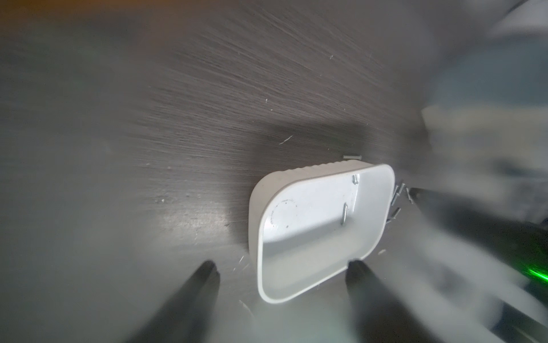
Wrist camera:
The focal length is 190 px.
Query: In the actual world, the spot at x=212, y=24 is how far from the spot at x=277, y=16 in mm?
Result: 73
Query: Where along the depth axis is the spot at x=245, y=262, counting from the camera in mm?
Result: 282
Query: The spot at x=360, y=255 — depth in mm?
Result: 330
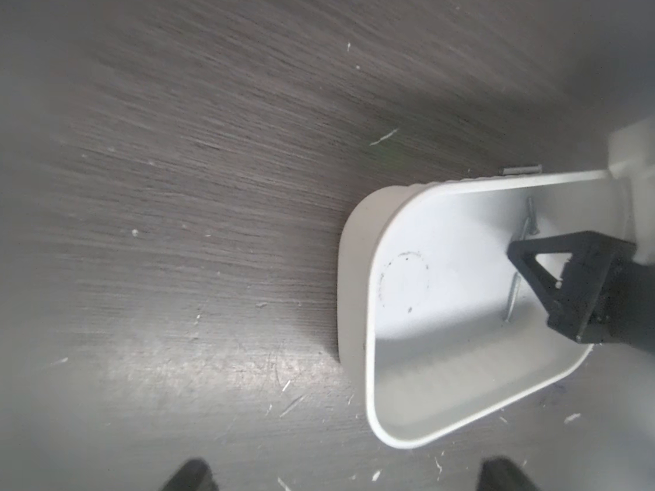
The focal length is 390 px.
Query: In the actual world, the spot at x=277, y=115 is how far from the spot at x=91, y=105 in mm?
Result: 91
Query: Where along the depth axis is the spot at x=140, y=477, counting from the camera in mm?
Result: 236
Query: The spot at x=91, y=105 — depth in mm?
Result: 187
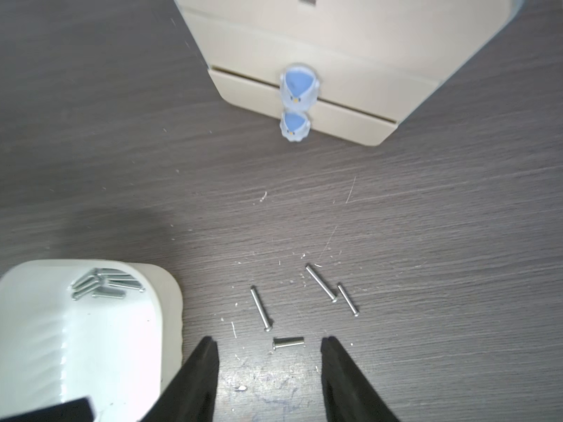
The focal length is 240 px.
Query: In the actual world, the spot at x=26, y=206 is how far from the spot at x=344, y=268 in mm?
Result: 367
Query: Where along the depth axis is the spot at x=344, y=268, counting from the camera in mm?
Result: 245
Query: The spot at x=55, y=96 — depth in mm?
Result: 275
